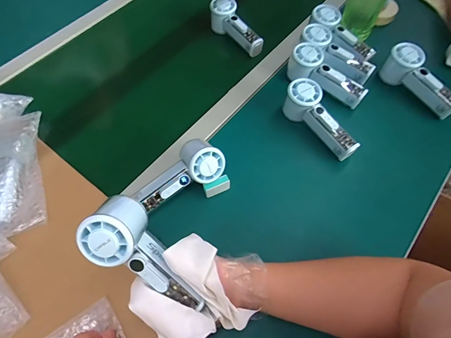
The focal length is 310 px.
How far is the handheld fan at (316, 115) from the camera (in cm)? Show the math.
Endpoints: (288, 85), (354, 151)
Actual size: about 16.4 cm
Size in pixels = sqrt((354 - 288)^2 + (151 - 85)^2) = 93 px
Distance from the camera = focal length * actual size / size in pixels = 310 * 16.4 / 93 = 54.7 cm
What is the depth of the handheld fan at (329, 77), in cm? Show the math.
Endpoints: (290, 55), (368, 92)
Actual size: about 16.4 cm
Size in pixels = sqrt((368 - 290)^2 + (92 - 55)^2) = 86 px
Distance from the camera = focal length * actual size / size in pixels = 310 * 16.4 / 86 = 59.1 cm
